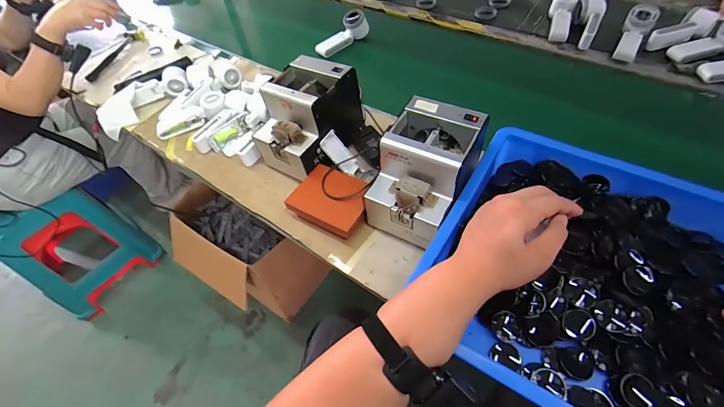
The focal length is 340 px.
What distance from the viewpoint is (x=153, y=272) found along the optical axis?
4.540 ft

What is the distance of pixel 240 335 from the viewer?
1.245 meters

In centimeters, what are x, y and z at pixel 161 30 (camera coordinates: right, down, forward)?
(-63.7, -55.0, 107.7)

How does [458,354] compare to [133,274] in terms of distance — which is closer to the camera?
[458,354]

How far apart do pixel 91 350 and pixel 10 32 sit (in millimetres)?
1079

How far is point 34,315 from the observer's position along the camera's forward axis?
1.382 metres

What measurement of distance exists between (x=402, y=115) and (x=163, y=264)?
1.305m

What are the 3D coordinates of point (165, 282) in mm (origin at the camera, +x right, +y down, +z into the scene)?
(-772, 312, 1333)

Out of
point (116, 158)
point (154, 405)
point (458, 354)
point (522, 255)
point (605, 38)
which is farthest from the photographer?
point (116, 158)

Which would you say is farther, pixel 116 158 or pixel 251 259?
pixel 116 158

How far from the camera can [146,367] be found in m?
1.179

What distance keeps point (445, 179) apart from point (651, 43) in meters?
0.730

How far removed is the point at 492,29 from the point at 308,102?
0.686 m

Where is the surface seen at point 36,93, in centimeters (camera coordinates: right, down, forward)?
(-79.8, -27.0, 83.1)

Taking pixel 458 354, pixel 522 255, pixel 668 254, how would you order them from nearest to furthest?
pixel 522 255, pixel 458 354, pixel 668 254

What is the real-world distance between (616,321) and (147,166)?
1600 millimetres

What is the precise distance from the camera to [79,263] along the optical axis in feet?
4.738

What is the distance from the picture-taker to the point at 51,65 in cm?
81.5

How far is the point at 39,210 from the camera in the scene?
40.49 inches

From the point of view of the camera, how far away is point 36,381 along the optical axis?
1.214 m

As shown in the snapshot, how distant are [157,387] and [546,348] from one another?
124.2 centimetres

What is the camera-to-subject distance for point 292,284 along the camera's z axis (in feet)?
3.601

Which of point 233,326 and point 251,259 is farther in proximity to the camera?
point 233,326
